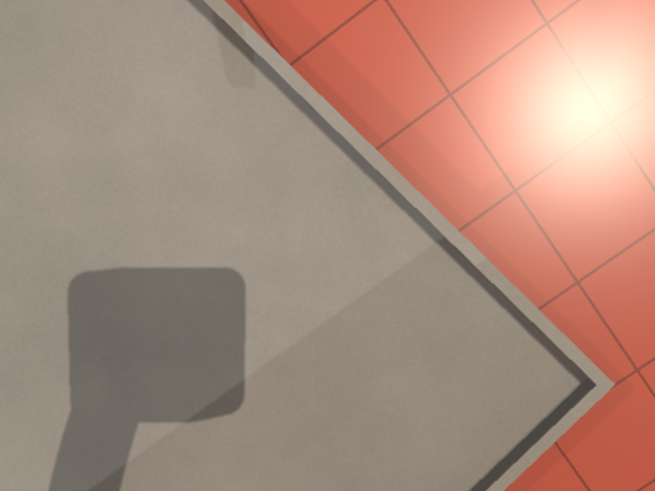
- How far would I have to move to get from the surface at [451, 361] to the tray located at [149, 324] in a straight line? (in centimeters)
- 8.0 cm.
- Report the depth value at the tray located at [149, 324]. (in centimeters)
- 16.8 cm.
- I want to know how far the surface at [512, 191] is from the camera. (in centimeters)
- 15.6 cm.
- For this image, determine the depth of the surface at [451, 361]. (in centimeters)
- 15.7 cm.
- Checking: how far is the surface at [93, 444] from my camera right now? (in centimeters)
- 17.2 cm.
